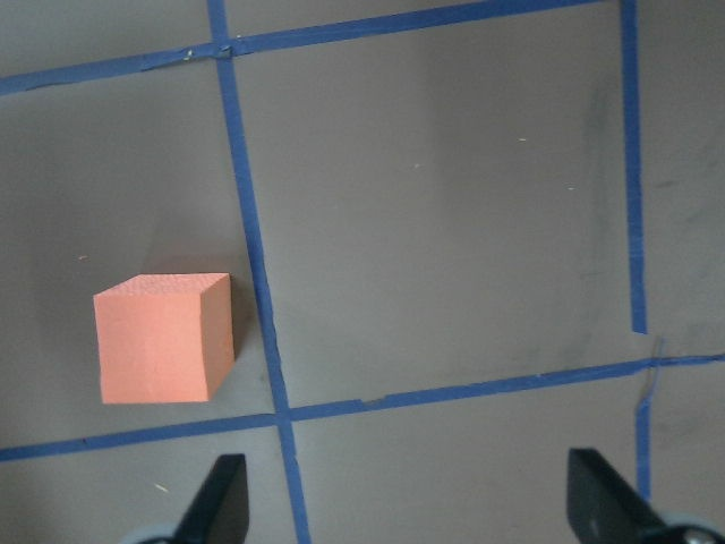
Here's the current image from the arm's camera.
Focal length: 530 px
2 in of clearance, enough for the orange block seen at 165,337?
no
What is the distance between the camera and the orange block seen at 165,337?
0.285 m
